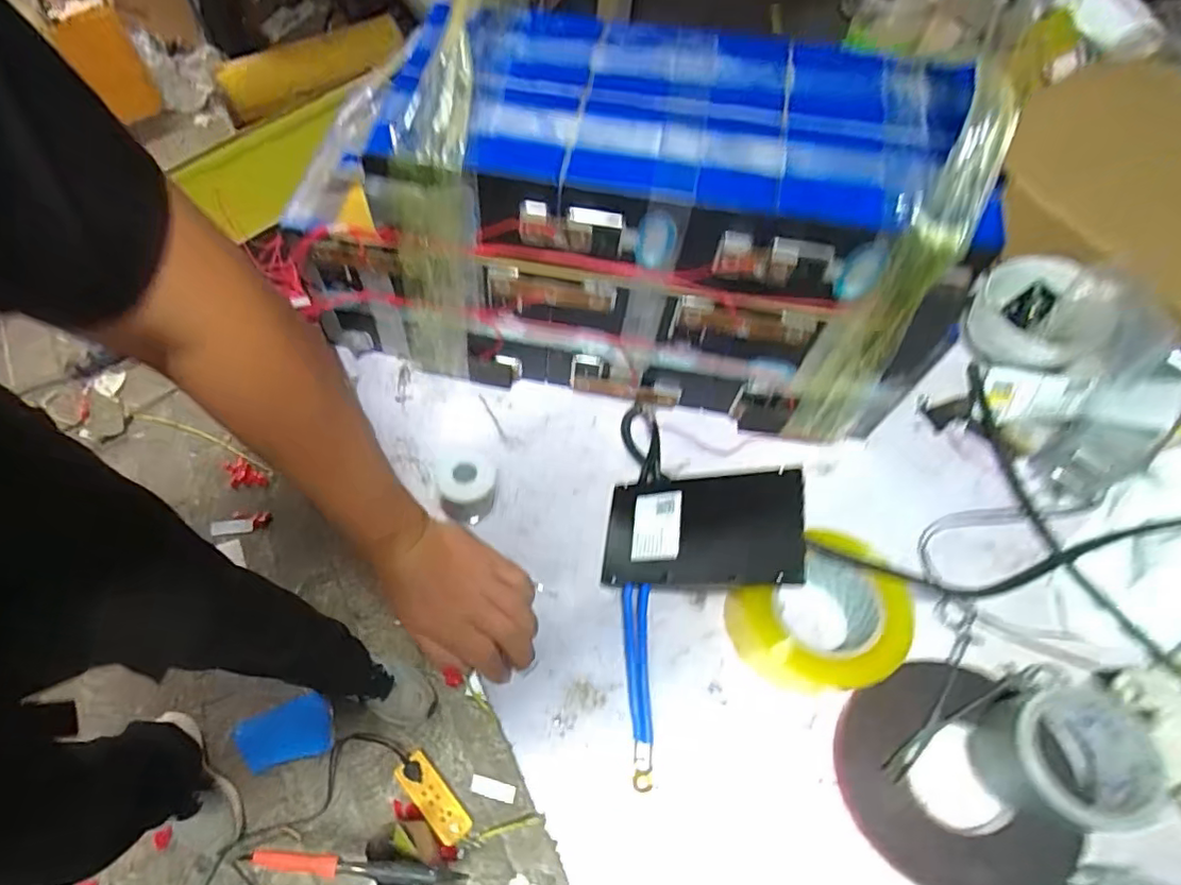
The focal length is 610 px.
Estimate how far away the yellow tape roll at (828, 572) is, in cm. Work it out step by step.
Edge pixels: (723, 611), (914, 611)
Actual size ~ 15.5 cm
Size in the image = 914 - 723 = 191 px
Depth = focal length * actual size / size in the image = 610 * 15.5 / 191 = 49.5 cm
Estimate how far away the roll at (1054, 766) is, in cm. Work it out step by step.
Edge pixels: (967, 757), (1160, 757)
Actual size ~ 14.1 cm
Size in the image = 1160 - 967 = 193 px
Depth = focal length * actual size / size in the image = 610 * 14.1 / 193 = 44.6 cm
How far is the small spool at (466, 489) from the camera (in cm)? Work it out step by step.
Edge pixels: (466, 453), (466, 525)
Actual size ~ 6.6 cm
Size in the image = 525 - 453 = 72 px
Depth = focal length * actual size / size in the image = 610 * 6.6 / 72 = 55.9 cm
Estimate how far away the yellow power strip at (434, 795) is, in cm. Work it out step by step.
Edge pixels: (403, 758), (466, 840)
Actual size ~ 19.5 cm
Size in the image = sqrt((466 - 403)**2 + (840 - 758)**2) = 103 px
Depth = focal length * actual size / size in the image = 610 * 19.5 / 103 = 115.5 cm
